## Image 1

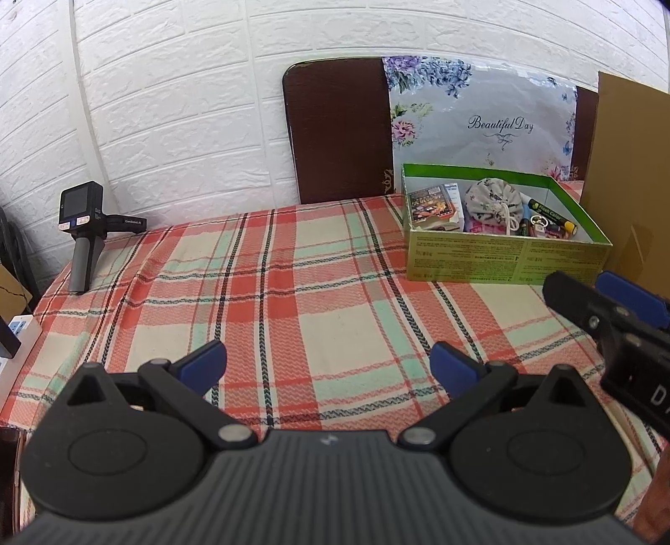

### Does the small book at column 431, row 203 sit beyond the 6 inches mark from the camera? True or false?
True.

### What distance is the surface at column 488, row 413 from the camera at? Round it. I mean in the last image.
3 inches.

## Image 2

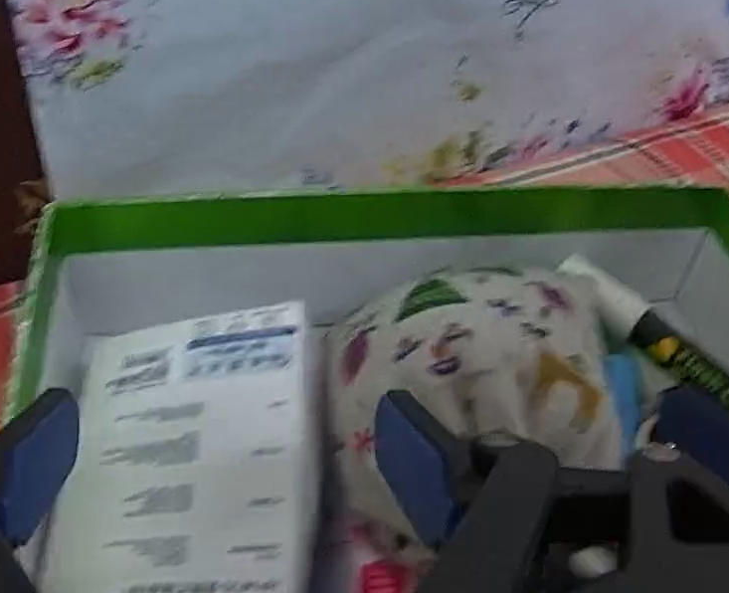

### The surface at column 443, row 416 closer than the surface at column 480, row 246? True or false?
True.

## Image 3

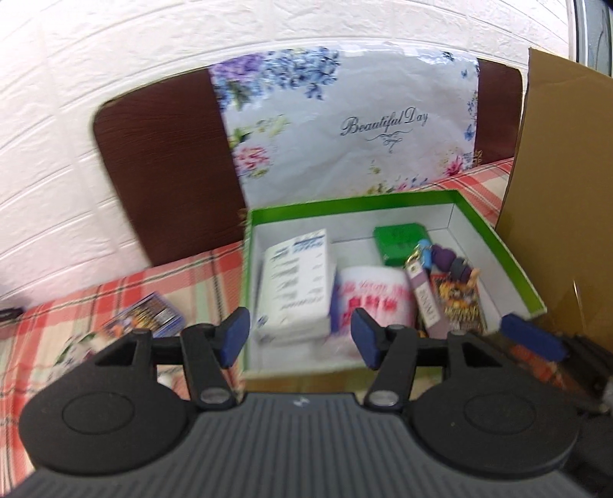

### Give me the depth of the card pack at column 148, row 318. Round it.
11 inches.

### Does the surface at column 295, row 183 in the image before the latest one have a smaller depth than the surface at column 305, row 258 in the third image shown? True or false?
False.

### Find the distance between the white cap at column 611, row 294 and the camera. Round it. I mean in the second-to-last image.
11 inches.

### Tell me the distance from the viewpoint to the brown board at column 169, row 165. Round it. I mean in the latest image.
12 inches.

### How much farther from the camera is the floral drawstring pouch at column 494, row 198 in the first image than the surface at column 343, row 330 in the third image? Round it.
4 inches.

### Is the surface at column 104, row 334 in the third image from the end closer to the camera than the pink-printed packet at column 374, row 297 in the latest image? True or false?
False.

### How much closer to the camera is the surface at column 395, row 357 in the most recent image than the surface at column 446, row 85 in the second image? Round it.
11 inches.

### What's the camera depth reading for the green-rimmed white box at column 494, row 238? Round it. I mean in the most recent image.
10 inches.

